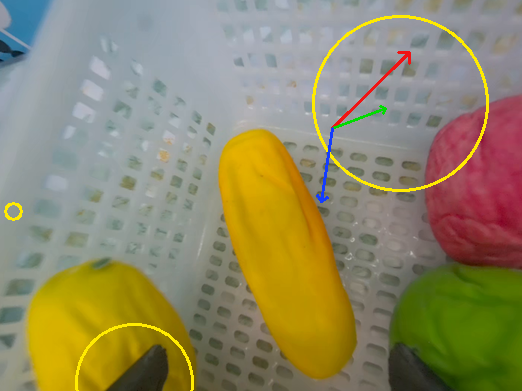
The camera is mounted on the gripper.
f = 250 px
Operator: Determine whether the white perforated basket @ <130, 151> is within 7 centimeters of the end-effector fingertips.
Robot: No
